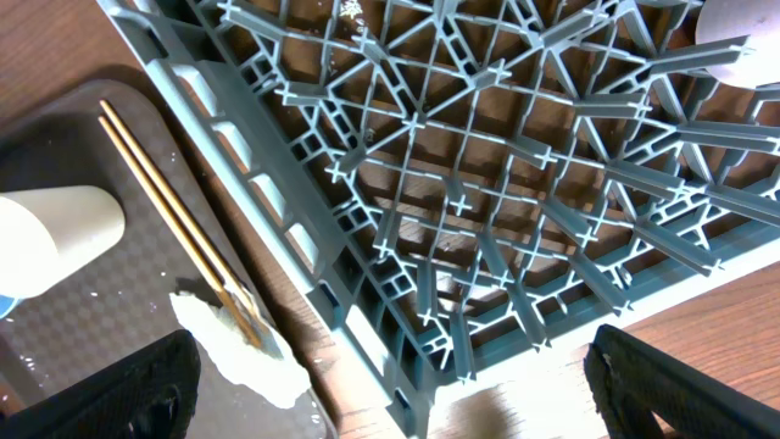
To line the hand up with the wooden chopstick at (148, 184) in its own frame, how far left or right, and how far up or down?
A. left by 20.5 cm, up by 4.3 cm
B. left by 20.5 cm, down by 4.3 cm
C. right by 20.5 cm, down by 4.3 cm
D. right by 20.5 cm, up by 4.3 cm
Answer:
B. left by 20.5 cm, down by 4.3 cm
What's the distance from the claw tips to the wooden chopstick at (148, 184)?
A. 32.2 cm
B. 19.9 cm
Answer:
A. 32.2 cm
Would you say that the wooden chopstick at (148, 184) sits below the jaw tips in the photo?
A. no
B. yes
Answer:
A. no
